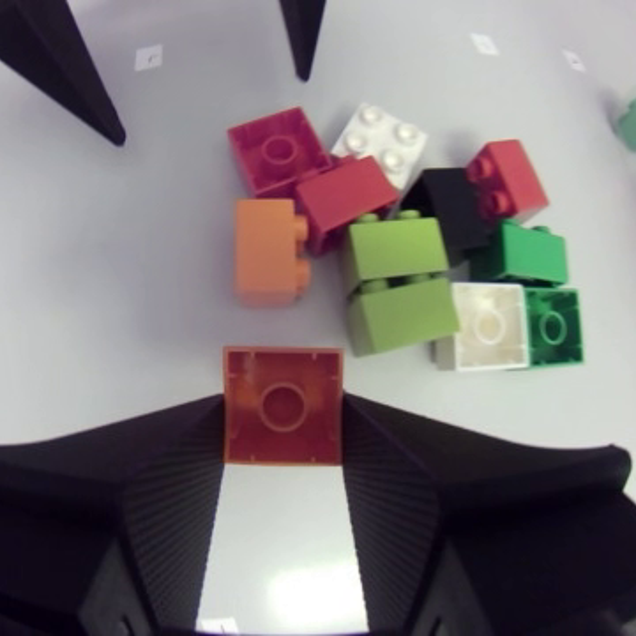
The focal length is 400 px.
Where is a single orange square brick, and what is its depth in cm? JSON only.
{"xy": [281, 398], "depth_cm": 10.2}
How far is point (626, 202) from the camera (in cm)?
17.3
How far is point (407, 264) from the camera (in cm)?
12.7
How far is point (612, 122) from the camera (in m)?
0.184
